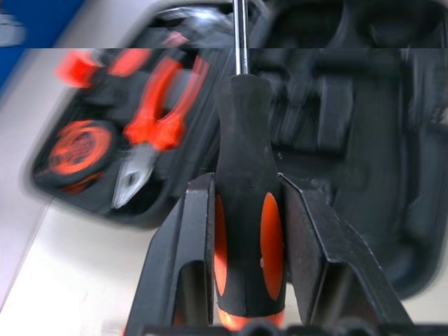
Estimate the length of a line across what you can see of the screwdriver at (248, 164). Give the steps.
Real size ≈ 1.9 cm
Opposite edges: (217, 166), (274, 163)
Apparent size = √((274 − 217)² + (166 − 163)²) = 57 px
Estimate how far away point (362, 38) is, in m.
0.210
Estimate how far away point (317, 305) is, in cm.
6.3
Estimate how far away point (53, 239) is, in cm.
21.5
